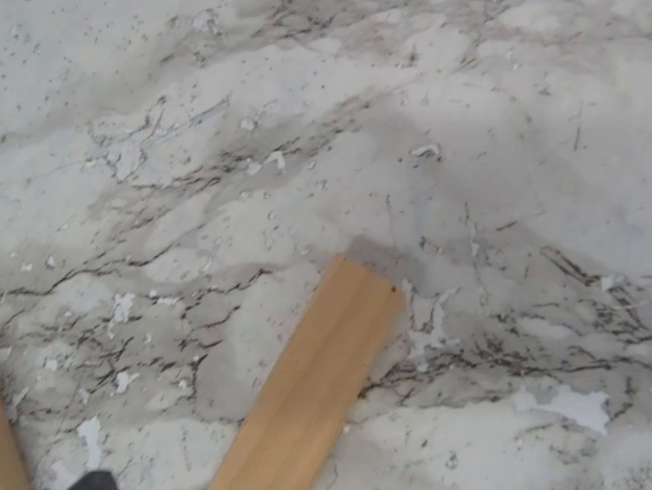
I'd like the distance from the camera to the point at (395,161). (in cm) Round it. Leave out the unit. 22
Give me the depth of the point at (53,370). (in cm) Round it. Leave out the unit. 22
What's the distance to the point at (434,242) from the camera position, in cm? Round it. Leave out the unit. 21
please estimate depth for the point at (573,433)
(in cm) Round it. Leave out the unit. 19
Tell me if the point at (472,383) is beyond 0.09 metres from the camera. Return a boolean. True
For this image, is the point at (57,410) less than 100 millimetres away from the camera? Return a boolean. False
